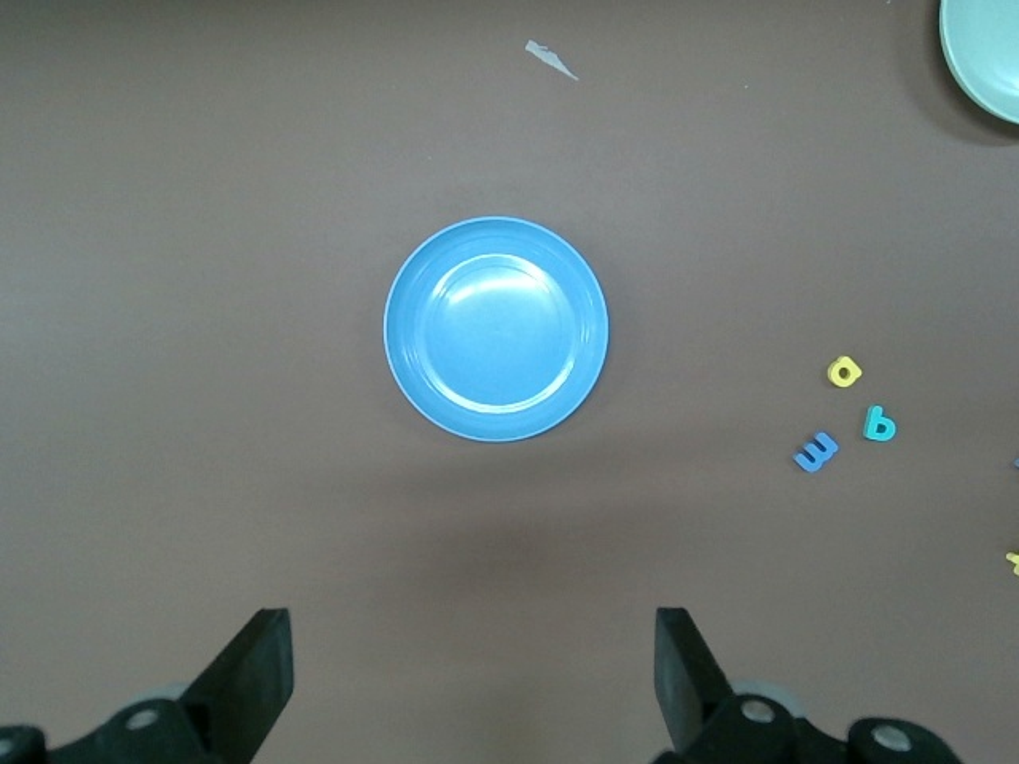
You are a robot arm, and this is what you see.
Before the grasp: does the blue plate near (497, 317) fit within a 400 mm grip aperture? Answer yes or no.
yes

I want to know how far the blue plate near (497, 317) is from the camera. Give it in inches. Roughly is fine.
Looking through the camera, the blue plate near (497, 317) is about 22 in away.

